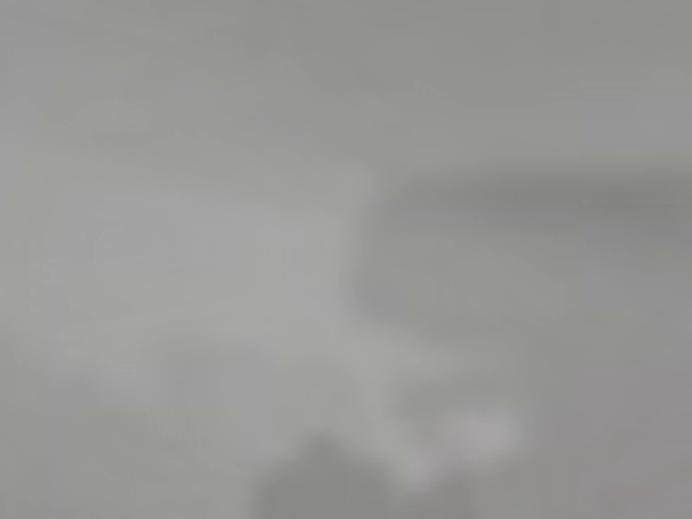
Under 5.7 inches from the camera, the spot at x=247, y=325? no
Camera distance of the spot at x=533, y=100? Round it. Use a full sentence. The distance from the camera to the spot at x=533, y=100 is 10 inches.
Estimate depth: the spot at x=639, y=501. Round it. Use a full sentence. The camera's distance to the spot at x=639, y=501 comes out to 9 inches.
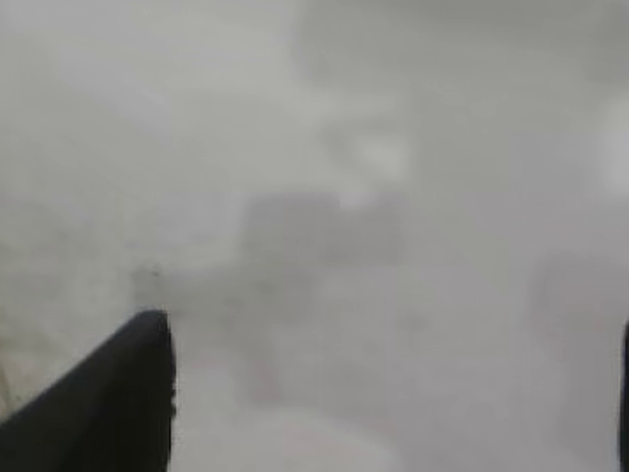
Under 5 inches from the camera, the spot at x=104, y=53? no
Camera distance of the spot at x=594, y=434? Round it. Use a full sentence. The distance from the camera to the spot at x=594, y=434 is 9 inches.
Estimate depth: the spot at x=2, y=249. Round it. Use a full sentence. The camera's distance to the spot at x=2, y=249 comes out to 10 inches.
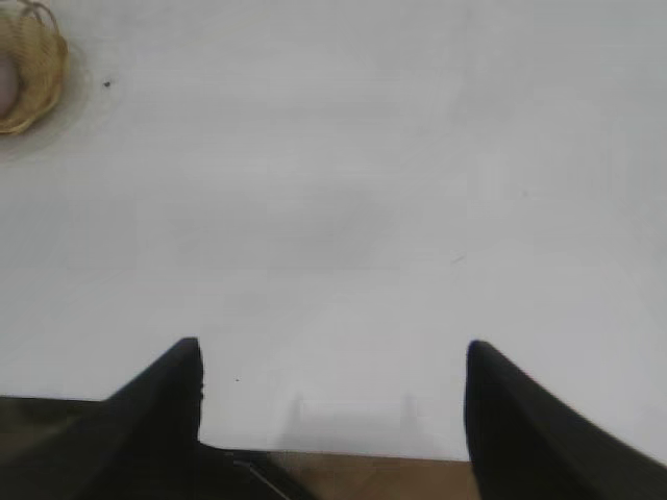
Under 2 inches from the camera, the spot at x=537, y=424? no
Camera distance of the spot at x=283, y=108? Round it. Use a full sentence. The distance from the camera to the spot at x=283, y=108 is 15 inches.
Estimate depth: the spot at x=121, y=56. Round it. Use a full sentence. The camera's distance to the spot at x=121, y=56 comes out to 16 inches.
